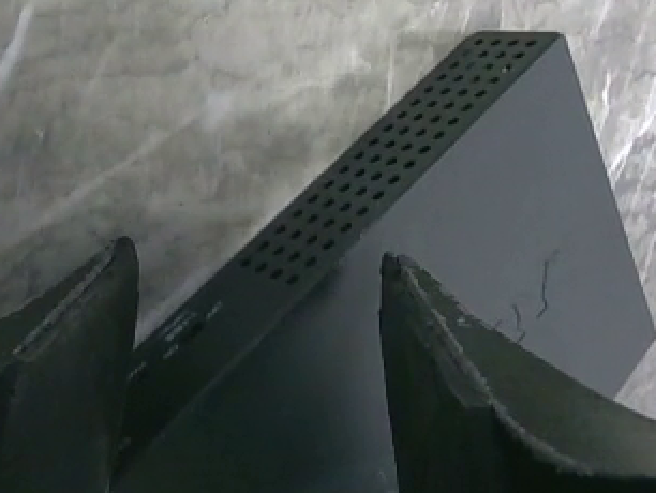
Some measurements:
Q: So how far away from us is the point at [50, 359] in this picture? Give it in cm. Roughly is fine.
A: Roughly 10 centimetres.
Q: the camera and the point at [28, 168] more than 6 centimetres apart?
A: yep
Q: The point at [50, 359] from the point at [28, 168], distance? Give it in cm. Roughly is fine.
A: approx 5 centimetres
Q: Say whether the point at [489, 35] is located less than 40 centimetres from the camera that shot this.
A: yep
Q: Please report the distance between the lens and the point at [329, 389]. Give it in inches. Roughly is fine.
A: It's about 6 inches away.
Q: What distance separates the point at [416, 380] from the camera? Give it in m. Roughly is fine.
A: Depth: 0.11 metres.
